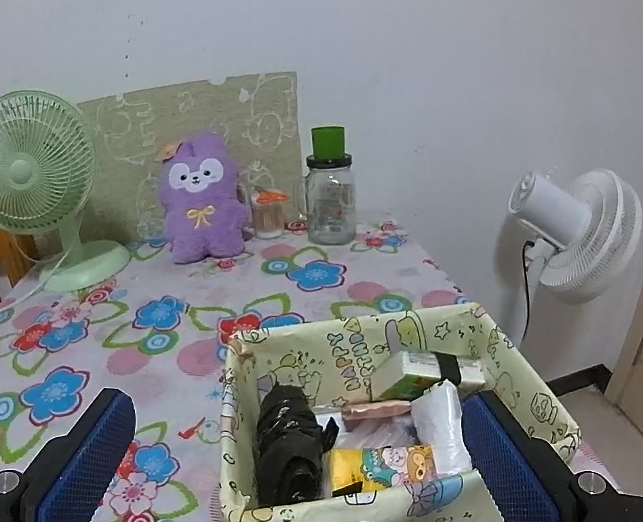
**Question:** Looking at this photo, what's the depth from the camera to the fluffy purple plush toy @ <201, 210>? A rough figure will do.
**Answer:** 0.63 meters

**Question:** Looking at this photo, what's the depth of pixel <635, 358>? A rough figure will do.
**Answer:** 1.06 meters

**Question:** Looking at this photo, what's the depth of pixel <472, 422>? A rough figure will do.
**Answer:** 0.10 meters

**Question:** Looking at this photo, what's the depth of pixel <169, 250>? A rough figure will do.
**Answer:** 0.70 meters

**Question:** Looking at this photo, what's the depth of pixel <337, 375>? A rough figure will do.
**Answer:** 0.31 meters

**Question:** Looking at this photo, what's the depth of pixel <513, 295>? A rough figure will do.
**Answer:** 0.98 meters

